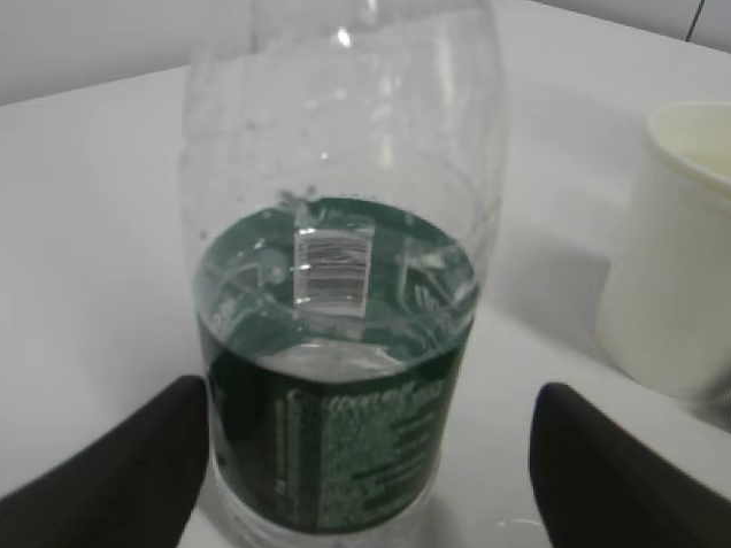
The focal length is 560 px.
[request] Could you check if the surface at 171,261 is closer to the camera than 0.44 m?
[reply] Yes.
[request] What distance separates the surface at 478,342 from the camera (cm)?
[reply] 21.4 cm.
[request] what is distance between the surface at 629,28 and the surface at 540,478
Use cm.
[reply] 66.2 cm.
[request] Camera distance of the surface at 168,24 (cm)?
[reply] 41.9 cm.
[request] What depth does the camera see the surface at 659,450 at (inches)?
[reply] 7.1 in.
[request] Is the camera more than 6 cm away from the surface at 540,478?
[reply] Yes.
